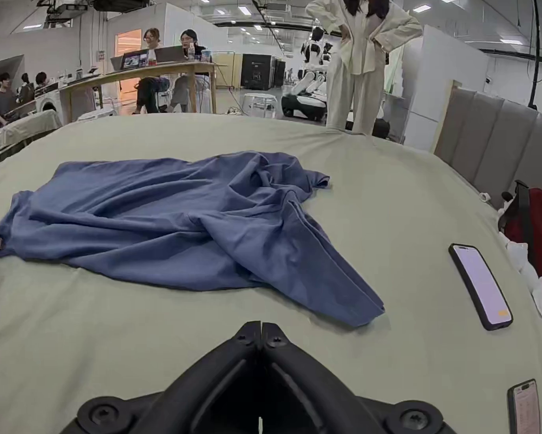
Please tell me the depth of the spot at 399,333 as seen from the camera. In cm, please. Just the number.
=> 18.3
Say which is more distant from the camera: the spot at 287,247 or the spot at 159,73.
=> spot at 159,73
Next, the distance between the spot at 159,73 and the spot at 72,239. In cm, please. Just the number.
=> 182.0
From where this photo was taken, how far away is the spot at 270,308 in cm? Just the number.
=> 20.0
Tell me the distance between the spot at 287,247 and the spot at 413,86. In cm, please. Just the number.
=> 312.0
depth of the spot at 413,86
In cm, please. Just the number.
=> 215.9
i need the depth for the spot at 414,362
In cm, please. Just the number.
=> 15.6
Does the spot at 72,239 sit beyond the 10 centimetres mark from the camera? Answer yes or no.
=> Yes
